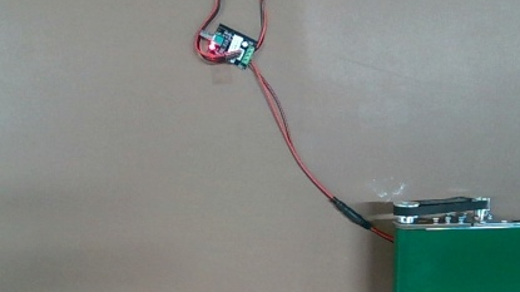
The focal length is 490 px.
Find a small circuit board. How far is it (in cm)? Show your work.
Location: (227, 41)
Edge pixels: (212, 36), (252, 56)
Size in the image = √((252 − 212)² + (56 − 36)²) = 45 px
Real size ≈ 5.1 cm
Distance = focal length × real size / size in the image = 490 × 5.1 / 45 = 55.5 cm
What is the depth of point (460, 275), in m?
0.537
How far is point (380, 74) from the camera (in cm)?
57.3
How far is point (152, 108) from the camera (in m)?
0.572
